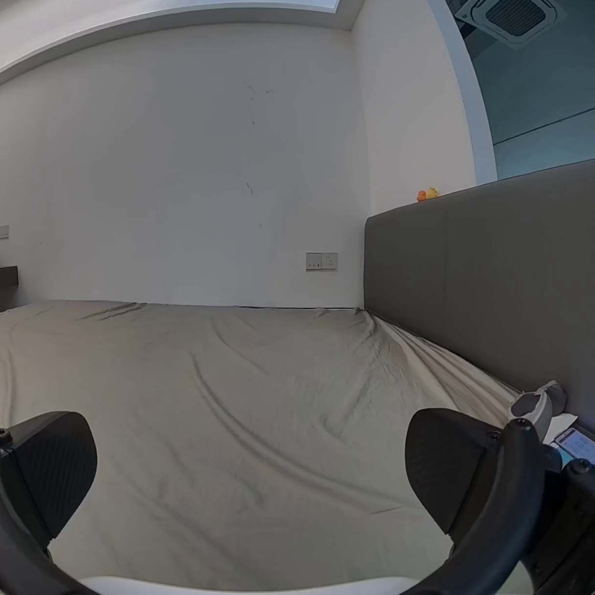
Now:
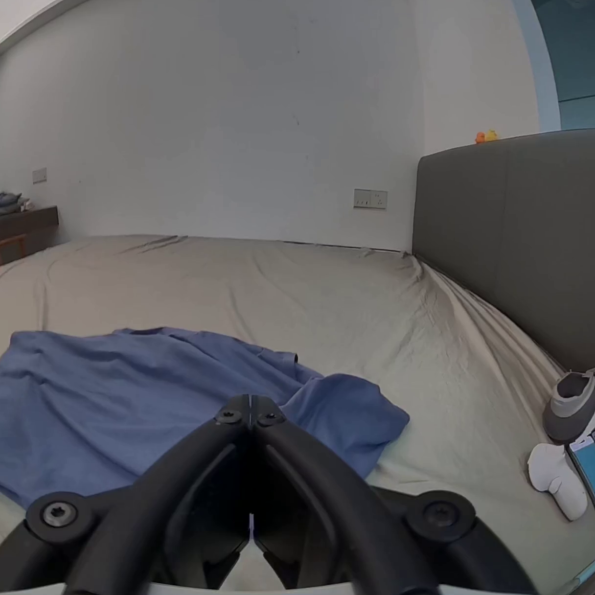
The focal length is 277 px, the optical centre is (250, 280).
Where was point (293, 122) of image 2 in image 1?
[247, 192]
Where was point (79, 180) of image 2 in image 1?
[40, 242]
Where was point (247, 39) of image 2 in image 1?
[206, 111]
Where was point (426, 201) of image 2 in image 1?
[374, 259]
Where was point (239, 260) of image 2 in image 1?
[199, 327]
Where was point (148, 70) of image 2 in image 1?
[113, 136]
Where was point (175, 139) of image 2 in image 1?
[135, 207]
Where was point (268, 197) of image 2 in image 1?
[224, 265]
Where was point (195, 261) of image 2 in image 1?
[156, 329]
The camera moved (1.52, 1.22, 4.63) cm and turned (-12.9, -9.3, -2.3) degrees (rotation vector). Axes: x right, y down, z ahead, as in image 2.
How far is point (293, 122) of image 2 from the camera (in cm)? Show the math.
Match in image 1: (247, 192)
Lens distortion: too large to triangulate
Depth ≈ 122.6 cm
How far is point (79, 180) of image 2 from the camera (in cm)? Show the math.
Match in image 1: (40, 242)
Lens distortion: too large to triangulate
Depth ≈ 150.6 cm
